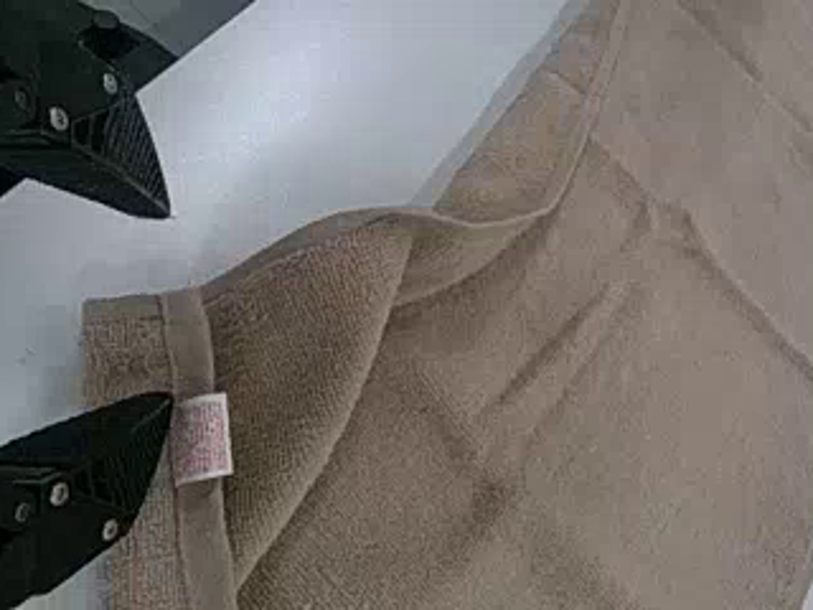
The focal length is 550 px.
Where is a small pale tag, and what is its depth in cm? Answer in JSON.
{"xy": [201, 456], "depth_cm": 18.7}
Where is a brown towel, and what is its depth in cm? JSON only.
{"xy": [544, 372], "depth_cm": 26.6}
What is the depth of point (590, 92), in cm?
35.2
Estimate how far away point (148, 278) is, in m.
0.223
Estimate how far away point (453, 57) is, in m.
0.324
